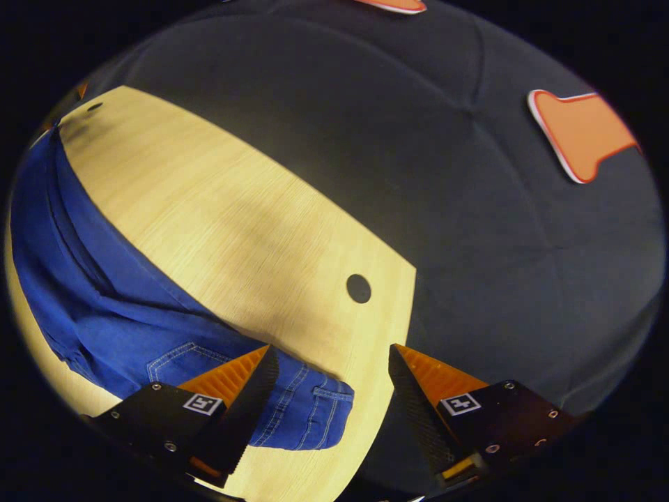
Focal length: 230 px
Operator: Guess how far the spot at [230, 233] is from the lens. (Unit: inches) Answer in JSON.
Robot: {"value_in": 11.5}
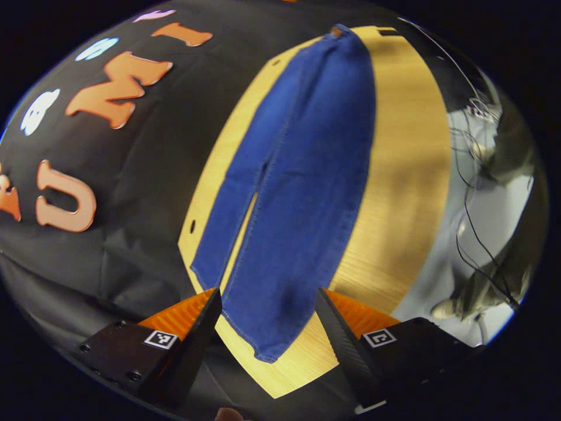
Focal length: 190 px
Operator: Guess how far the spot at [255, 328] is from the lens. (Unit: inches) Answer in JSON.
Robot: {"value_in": 10.3}
